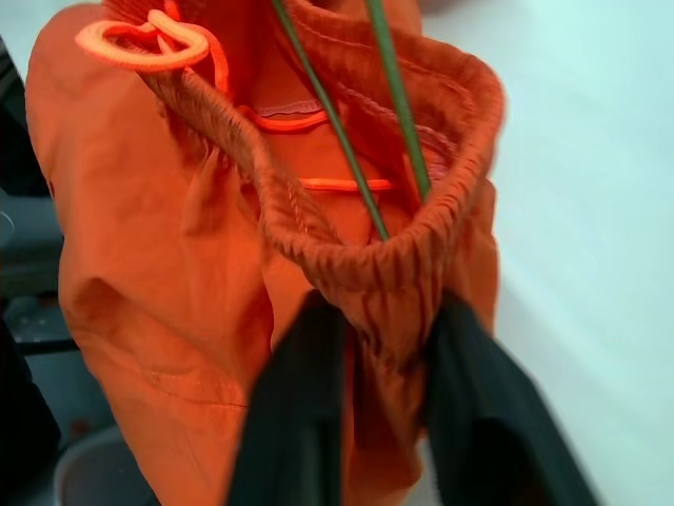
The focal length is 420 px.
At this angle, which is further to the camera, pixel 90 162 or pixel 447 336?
pixel 90 162

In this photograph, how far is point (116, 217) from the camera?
14.0 centimetres

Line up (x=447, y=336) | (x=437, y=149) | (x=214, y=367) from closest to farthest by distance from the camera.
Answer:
(x=447, y=336), (x=437, y=149), (x=214, y=367)

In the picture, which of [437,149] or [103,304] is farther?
[103,304]

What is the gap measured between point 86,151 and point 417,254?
14.4 centimetres

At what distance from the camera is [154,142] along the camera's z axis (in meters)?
0.149

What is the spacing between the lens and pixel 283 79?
0.151 meters

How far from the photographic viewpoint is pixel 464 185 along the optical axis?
67mm

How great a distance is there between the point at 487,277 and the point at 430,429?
0.043 meters

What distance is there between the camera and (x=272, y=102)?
15.3cm

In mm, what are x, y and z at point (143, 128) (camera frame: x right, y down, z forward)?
(-71, -47, 151)

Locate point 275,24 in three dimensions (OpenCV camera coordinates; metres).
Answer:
(-0.021, -0.080, 0.142)

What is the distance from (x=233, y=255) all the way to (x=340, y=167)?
0.047 meters

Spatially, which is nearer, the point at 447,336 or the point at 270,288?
the point at 447,336

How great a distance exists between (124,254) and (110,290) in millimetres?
15

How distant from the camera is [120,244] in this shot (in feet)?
0.445

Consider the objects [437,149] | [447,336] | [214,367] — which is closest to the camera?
[447,336]

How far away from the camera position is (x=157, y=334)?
13.5 centimetres

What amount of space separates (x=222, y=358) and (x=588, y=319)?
156 millimetres

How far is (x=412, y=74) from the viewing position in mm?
90

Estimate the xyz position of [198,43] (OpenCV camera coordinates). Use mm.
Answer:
(-39, -61, 117)

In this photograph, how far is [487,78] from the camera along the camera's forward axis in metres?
0.078

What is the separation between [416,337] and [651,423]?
0.163 m
